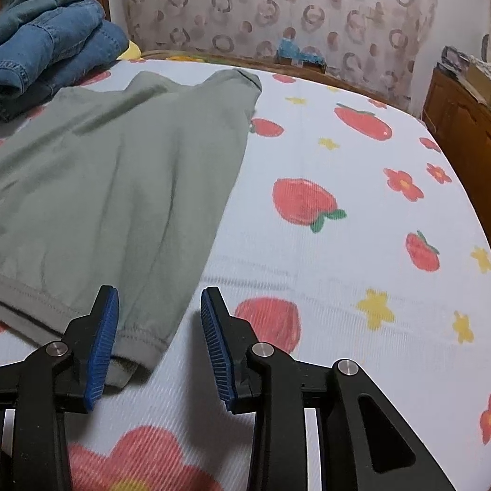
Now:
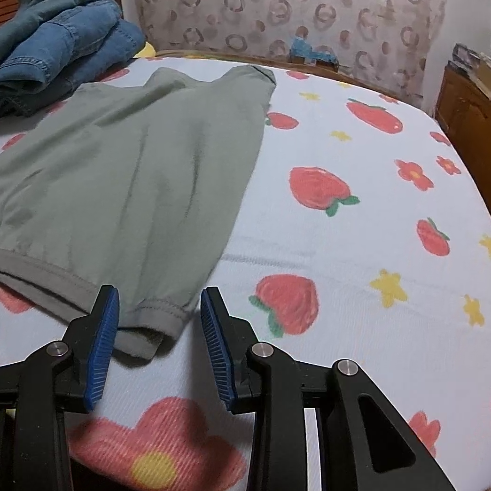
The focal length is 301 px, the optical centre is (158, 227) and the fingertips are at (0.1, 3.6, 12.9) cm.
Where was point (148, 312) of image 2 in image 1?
[122, 340]
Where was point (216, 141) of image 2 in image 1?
[198, 151]
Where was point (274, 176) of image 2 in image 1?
[257, 189]
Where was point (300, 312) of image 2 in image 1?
[280, 337]
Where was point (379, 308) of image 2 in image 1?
[365, 331]
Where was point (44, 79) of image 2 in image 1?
[22, 84]
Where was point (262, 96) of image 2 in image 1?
[247, 102]
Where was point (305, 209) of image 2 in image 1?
[289, 225]
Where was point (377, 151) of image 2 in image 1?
[365, 159]
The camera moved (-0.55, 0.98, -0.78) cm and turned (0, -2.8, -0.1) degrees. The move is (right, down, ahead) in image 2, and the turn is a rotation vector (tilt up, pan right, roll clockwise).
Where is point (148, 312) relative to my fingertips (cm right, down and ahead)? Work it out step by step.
Same point in image 1: (122, 340)
Lens distortion: too large to triangulate
Estimated depth ≈ 12.6 cm
Right of the camera = (x − centre x) × depth ÷ focal length = (148 − 158) × 12.6 ÷ 301 = -0.4 cm
Down from the camera = (y − centre y) × depth ÷ focal length = (312 − 227) × 12.6 ÷ 301 = 3.6 cm
Offset = (right, down, depth) − fingertips = (-0.4, 3.6, 12.6) − (0.1, 3.6, 12.9) = (-0.5, 0.0, -0.3) cm
Between the fingers? yes
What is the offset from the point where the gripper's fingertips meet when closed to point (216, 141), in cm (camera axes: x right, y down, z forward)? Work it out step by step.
Same point in image 1: (198, 151)
Lens distortion: too large to triangulate
Estimated depth ≈ 21.0 cm
Right of the camera ≈ 4.3 cm
Down from the camera ≈ -6.2 cm
Offset = (right, down, depth) − fingertips = (4.3, -6.2, 21.0) − (0.1, 3.6, 12.9) = (4.2, -9.8, 8.1) cm
Between the fingers? no
